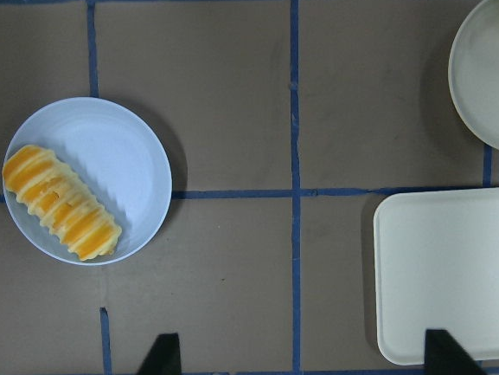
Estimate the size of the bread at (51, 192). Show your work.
Actual size ≈ 15.9 cm
Opposite edges: (13, 154), (112, 252)
Size in the image = √((112 - 13)² + (252 - 154)²) = 139 px
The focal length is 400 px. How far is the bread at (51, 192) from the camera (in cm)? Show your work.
Depth = focal length · actual size / size in the image = 400 · 15.9 / 139 = 45.8 cm
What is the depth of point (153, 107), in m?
0.490
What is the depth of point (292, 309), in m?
0.514
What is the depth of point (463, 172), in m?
0.498
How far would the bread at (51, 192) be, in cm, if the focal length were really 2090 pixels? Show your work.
Depth = focal length · actual size / size in the image = 2090 · 15.9 / 139 = 239.1 cm
